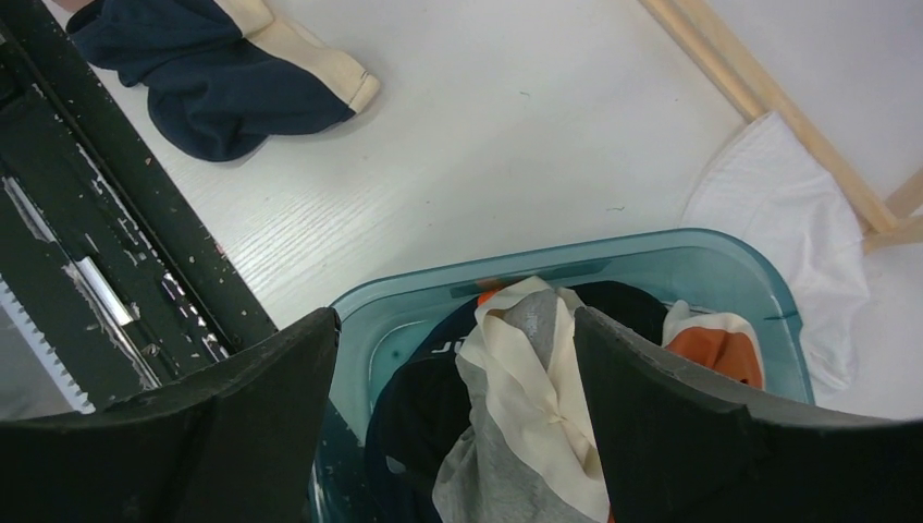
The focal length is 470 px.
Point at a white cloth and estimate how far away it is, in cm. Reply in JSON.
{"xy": [767, 198], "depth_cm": 40.7}
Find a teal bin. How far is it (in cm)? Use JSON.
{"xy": [693, 266], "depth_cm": 36.4}
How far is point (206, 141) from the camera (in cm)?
40.9
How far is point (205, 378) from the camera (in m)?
0.090
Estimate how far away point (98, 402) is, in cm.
39.4
